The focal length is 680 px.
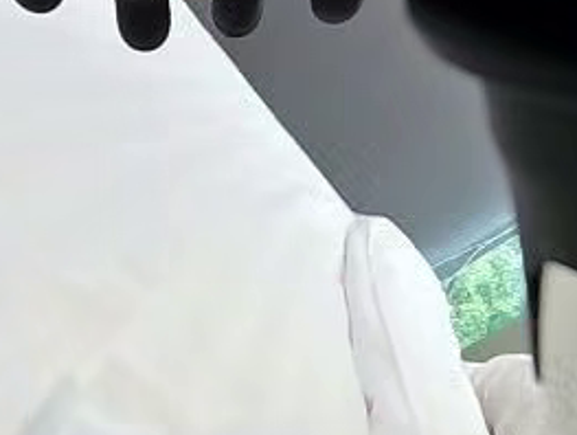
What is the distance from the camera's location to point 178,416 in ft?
1.107

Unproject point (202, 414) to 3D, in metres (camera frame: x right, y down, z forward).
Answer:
(-0.045, 0.099, 0.360)

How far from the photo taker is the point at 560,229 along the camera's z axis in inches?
2.84

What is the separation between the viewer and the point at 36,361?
26.7 centimetres

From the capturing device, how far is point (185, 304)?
0.409 m

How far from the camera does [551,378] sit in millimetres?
86

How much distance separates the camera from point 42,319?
28.8 cm

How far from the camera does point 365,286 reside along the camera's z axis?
0.788 meters

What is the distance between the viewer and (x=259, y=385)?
43.6 cm

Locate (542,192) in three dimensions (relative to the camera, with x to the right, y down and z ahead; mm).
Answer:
(24, -3, 71)

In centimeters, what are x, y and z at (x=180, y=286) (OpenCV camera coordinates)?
(-6.5, 4.2, 41.6)

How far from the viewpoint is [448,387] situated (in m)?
0.816
